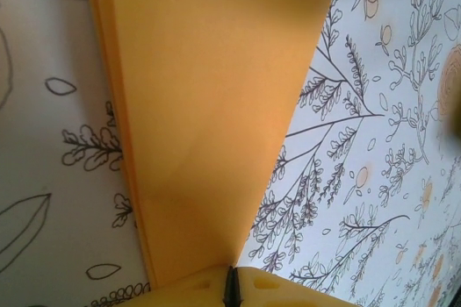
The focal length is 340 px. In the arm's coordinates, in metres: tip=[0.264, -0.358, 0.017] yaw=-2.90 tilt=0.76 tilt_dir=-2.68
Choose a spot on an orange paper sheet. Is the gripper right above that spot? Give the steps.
Orange paper sheet: pixel (209, 29)
Going straight down, the gripper lands at: (226, 277)
Gap right in the picture ≈ -0.007 m
Gap up in the picture ≈ 0.065 m
Picture right, in the arm's axes = (cos(yaw), sin(yaw)) = (cos(-2.90), sin(-2.90)) = (-0.971, -0.239)
Picture up, in the arm's axes = (-sin(yaw), cos(yaw)) = (0.239, -0.971)
Move = gap right × picture right + gap up × picture up = -0.007 × (-0.971, -0.239) + 0.065 × (0.239, -0.971) = (0.022, -0.061) m
Target = tip + move = (0.264, -0.358) + (0.022, -0.061) = (0.286, -0.419) m
Distance to move = √(0.022² + (-0.061)²) = 0.065 m
Lined up (within 0.02 m)? 0.065 ≥ 0.02, so no
